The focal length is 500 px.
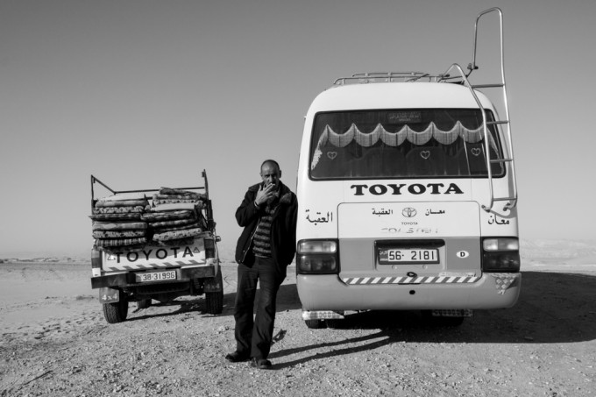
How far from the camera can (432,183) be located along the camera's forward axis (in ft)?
17.0

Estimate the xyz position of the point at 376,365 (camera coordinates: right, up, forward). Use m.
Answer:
(0.77, -1.64, 4.88)

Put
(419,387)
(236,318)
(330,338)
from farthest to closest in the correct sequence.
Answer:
(330,338) → (236,318) → (419,387)

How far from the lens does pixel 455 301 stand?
5082mm

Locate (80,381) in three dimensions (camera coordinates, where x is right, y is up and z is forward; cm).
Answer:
(-195, -164, 446)

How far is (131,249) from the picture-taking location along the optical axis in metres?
7.73

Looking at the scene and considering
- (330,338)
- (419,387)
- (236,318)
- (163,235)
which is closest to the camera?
(419,387)

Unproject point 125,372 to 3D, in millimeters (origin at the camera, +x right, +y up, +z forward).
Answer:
(-1637, -1650, 4730)

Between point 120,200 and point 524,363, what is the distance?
19.7 feet

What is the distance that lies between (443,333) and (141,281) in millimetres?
4583

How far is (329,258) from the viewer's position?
512cm

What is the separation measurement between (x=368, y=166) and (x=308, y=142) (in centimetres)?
70

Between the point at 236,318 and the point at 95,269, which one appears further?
the point at 95,269

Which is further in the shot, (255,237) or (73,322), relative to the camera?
(73,322)

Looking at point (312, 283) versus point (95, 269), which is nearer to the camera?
point (312, 283)

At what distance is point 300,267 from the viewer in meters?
5.17

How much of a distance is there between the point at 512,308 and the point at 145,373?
239 inches

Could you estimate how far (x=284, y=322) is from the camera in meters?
7.21

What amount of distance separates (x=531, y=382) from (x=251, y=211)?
2.95m

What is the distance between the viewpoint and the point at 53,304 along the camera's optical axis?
1041 centimetres

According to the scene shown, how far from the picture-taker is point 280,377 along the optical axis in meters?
4.51

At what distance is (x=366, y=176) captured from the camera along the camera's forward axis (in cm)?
527

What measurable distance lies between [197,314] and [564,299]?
6.53 meters
